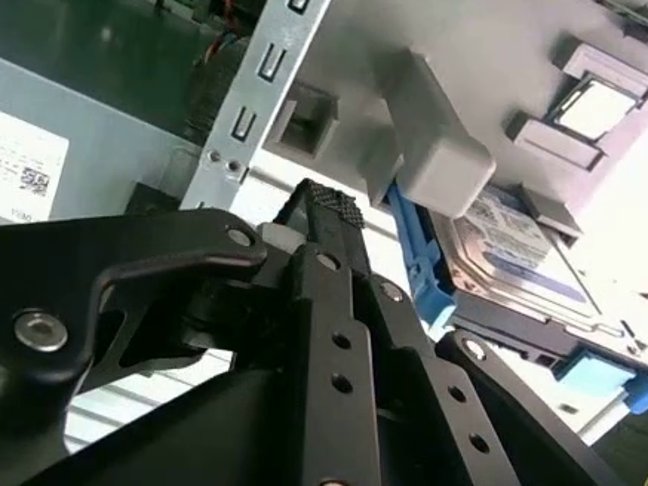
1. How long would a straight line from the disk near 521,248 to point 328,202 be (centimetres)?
18.4 centimetres
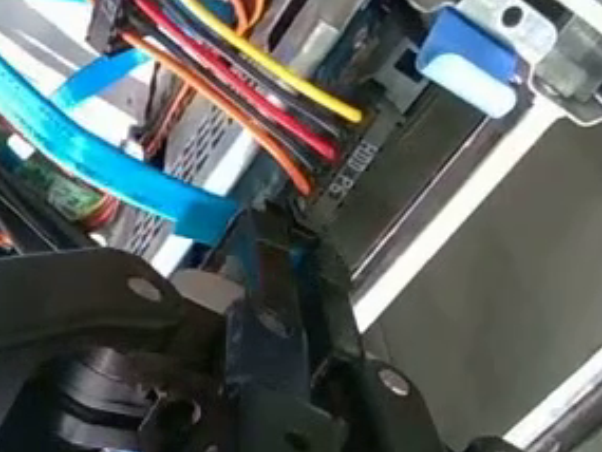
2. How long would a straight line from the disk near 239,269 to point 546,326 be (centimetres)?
9.5 centimetres
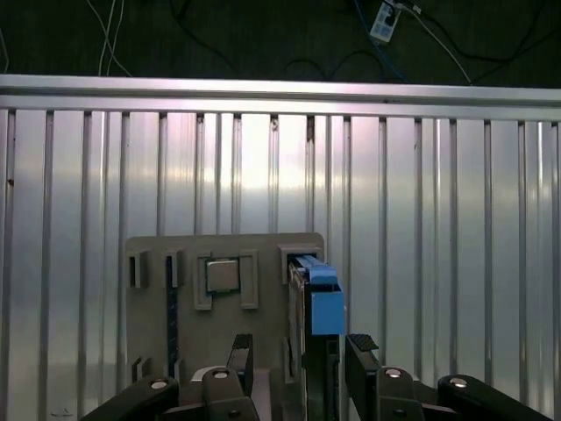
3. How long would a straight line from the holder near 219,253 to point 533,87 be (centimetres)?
145.8 centimetres
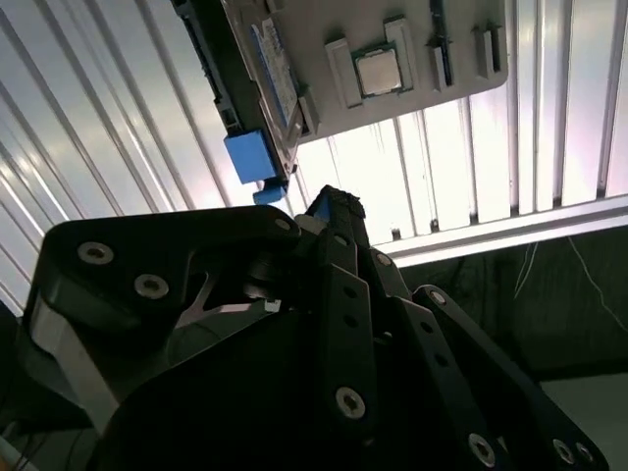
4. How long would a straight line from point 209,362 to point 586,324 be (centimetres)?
188.7 centimetres
